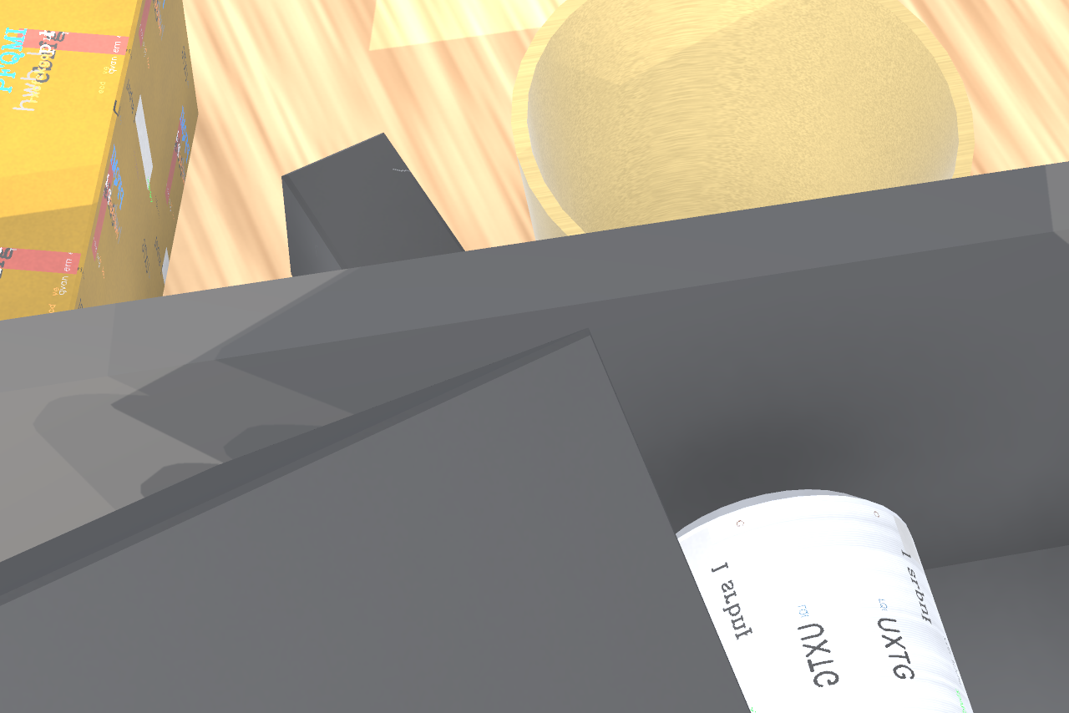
Estimate the distance from the camera to pixel (x=840, y=17). Report lengths in millimetres. Roughly is fine.
Answer:
About 479 millimetres.
How far back from the lens is pixel (x=974, y=416)? Report lengths in millimetres. Roughly is fine.
Answer:
443 millimetres or so.
I want to know how far pixel (x=688, y=341) is from the camera. Report lengths in millimetres. Roughly is fine.
Answer:
Close to 402 millimetres.
Estimate depth: pixel (x=6, y=109). Report lengths in millimetres. Roughly is fine.
Answer:
Close to 462 millimetres.
how far is pixel (x=830, y=189) from pixel (x=974, y=416) in real life
Report lengths in millimetres. Roughly is fine.
Answer:
Roughly 82 millimetres in a straight line.
Does the camera see pixel (x=830, y=189) from a shorter distance than pixel (x=1057, y=341)?
Answer:
no
